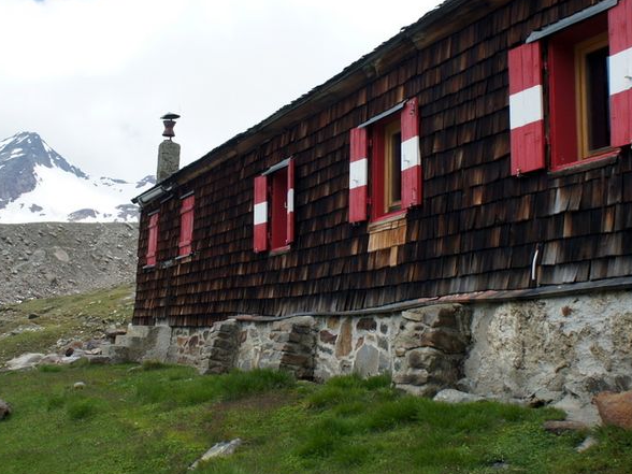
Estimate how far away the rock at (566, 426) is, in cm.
648.2
